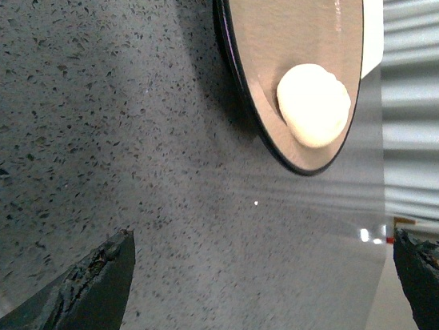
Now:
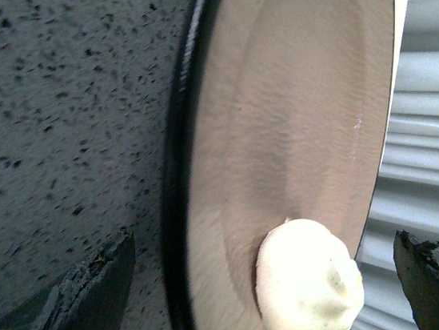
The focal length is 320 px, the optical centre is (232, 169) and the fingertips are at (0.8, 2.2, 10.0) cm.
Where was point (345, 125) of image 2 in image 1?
[326, 4]
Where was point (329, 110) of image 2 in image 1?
out of view
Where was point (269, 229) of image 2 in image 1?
[281, 76]
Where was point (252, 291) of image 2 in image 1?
[278, 111]
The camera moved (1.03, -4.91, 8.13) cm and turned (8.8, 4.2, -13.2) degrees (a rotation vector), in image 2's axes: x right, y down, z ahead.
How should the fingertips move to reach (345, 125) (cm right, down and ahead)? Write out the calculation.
In image 1: (326, 4)
Lens distortion: small
With the camera's turn undone = (326, 4) rotated by (-8.8, -4.2, 13.2) degrees = (323, 85)
Shift in y = 85 - 125 = -40 px
Pixels from centre = 85 - 169 = -84 px
Depth = (focal length * move down - pixels from centre * move ahead) / shift = (320 * (-4.91) - (-84) * 8.13) / (-40) = (-1571.2 - (-682.92)) / (-40) = -888.28 / (-40) = 22.2 cm
Right of the camera = (x - centre x) * depth / focal length = (345 - 232) * 22.2 / 320 = 7.8 cm
Down from the camera = (y - centre y) * depth / focal length = (125 - 169) * 22.2 / 320 = -3.1 cm
From the fingertips = (right, down, depth) - fingertips = (7.8, -3.1, 22.2) - (0.8, 2.2, 10.0) = (7.0, -5.3, 12.2) cm
Is that point where the fingertips would close? no
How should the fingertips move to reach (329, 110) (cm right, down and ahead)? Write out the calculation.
In image 1: out of view, so can't triangulate
Depth ~ 20.1 cm
Right of the camera = (x - centre x) * depth / focal length = (329 - 232) * 20.1 / 320 = 6.1 cm
Down from the camera = (y - centre y) * depth / focal length = (110 - 169) * 20.1 / 320 = -3.7 cm
From the fingertips = (right, down, depth) - fingertips = (6.1, -3.7, 20.1) - (0.8, 2.2, 10.0) = (5.3, -5.9, 10.1) cm
Is that point where the fingertips would close? no
